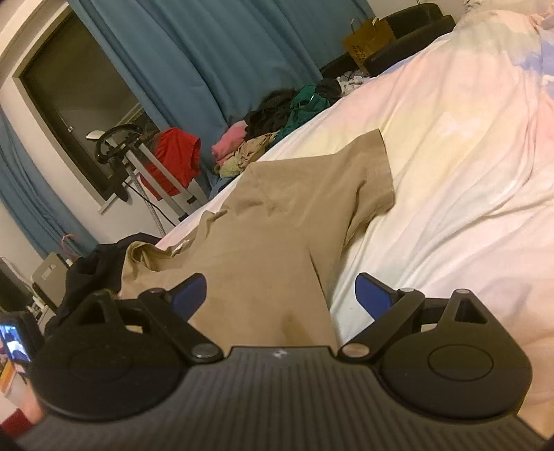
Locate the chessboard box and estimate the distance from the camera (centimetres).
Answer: I don't see any chessboard box in this image.
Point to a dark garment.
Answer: (x=94, y=274)
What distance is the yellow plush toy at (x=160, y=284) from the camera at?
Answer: I can't see the yellow plush toy here.
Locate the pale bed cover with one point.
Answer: (x=467, y=146)
